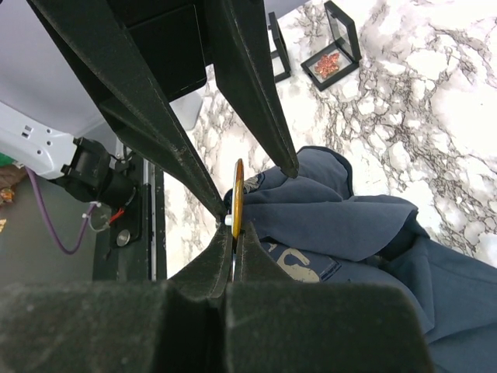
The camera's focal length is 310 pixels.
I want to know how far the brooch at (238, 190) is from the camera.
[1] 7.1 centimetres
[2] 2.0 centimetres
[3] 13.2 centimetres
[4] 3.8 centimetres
[3]
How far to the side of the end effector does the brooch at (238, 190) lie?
Right 0.1 centimetres.
